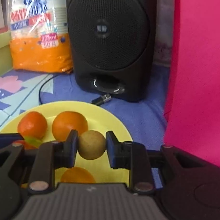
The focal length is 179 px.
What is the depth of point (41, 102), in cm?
28.3
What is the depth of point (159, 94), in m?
0.268
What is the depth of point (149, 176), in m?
0.062
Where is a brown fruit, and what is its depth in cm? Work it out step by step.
Pixel: (91, 144)
Edge pixels: (92, 130), (92, 160)
Size in the image = 160 - 130 = 30 px
Physical size ≈ 2.2 cm
Depth = focal length × physical size / size in the image = 179 × 2.2 / 30 = 13.1 cm
